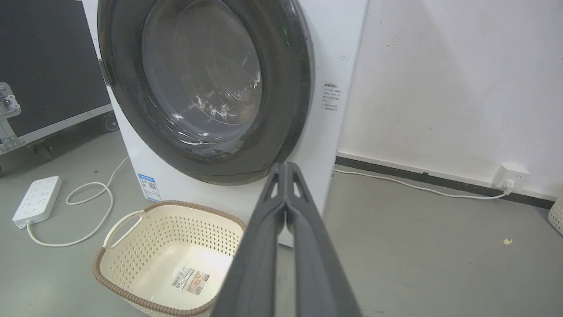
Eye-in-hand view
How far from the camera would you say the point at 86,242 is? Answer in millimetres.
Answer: 625 millimetres.
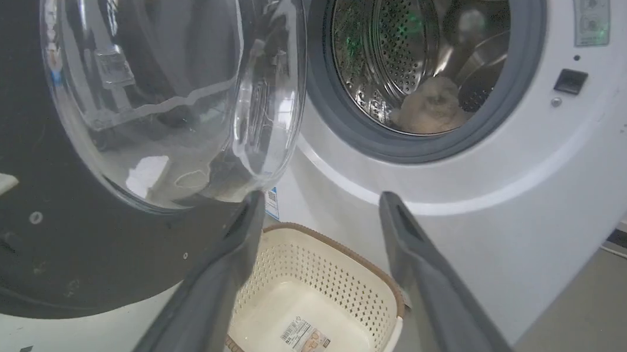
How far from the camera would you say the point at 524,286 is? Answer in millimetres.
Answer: 379 millimetres.
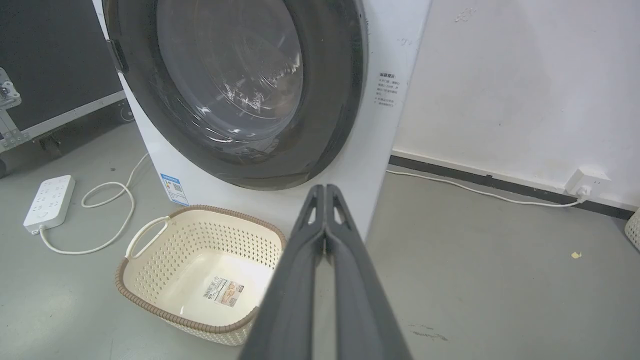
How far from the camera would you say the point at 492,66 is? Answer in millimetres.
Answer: 725 millimetres.
